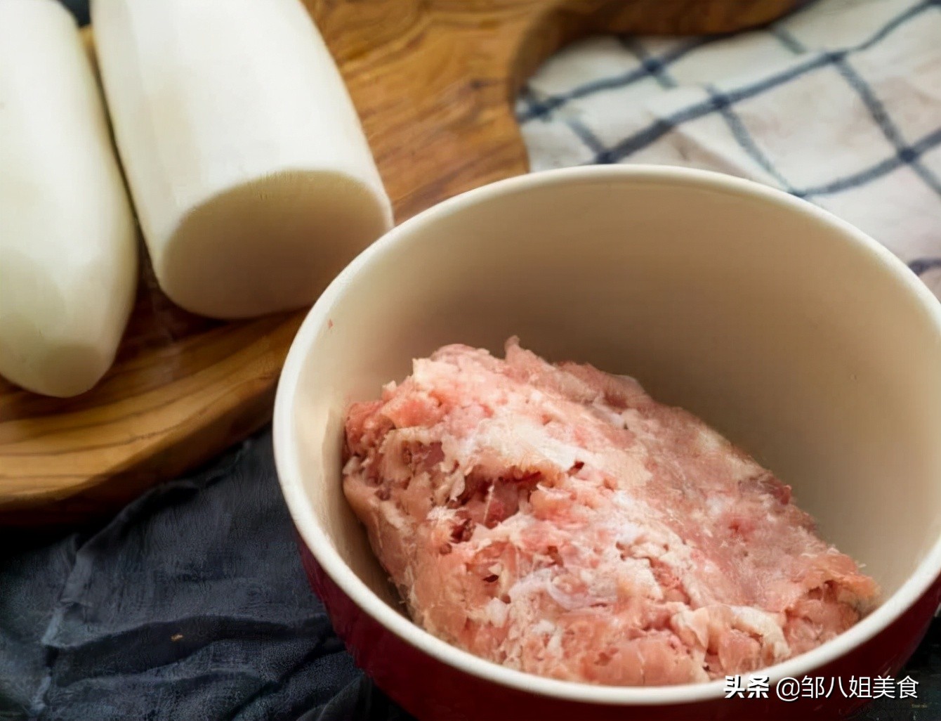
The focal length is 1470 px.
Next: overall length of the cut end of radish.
roughly 6.6 cm
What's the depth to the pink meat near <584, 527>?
roughly 29.8 cm
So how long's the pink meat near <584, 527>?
roughly 11.2 cm
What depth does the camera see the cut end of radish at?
roughly 39.8 cm
